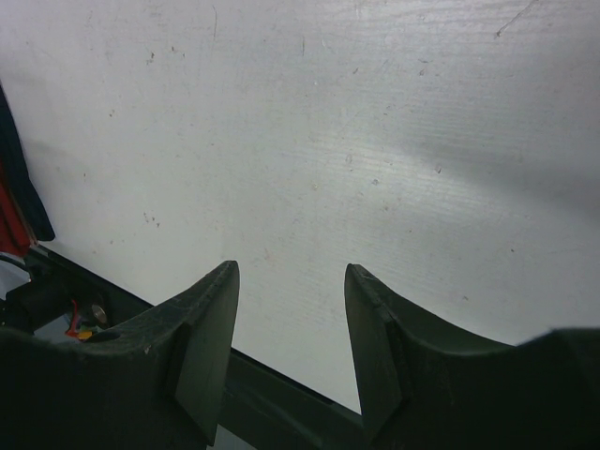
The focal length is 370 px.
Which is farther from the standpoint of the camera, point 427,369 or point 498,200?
point 498,200

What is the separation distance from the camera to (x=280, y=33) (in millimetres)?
218

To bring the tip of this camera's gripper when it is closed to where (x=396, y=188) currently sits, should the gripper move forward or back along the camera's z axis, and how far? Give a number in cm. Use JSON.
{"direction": "forward", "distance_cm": 6.8}

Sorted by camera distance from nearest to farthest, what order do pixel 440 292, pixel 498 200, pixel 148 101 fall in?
pixel 498 200, pixel 440 292, pixel 148 101

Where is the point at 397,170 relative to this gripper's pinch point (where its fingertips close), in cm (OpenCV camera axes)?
(6.0, -5.0, 6.3)

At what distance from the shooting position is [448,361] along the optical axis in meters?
0.049

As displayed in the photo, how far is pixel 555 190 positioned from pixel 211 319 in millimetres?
171

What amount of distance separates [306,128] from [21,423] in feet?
0.705

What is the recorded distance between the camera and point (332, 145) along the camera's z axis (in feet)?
0.749

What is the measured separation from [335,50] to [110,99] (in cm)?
22.2

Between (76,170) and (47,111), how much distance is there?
0.066 meters

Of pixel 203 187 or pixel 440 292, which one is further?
pixel 203 187

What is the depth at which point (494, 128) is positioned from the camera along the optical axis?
0.179m

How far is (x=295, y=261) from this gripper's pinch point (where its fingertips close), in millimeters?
132

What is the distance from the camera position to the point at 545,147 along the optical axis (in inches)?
6.74

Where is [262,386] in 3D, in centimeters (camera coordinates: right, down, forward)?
(-3.6, 16.4, 36.9)

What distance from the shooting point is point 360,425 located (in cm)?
31.4

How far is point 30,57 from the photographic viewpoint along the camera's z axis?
364 mm

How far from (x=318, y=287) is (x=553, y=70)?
192 mm

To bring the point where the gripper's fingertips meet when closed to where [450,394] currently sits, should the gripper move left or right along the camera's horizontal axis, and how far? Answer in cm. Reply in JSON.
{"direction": "right", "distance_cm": 2.5}

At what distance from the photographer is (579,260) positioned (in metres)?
0.181

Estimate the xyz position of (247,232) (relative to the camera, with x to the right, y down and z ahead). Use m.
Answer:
(-0.040, 0.007, 0.295)

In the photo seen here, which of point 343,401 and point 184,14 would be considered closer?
point 184,14

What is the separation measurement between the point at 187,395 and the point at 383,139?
0.172 m

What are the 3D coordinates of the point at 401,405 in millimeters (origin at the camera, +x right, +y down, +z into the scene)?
(20, 35, 71)

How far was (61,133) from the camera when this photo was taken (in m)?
0.387

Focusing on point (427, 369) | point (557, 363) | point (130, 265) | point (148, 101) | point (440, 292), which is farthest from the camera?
point (130, 265)
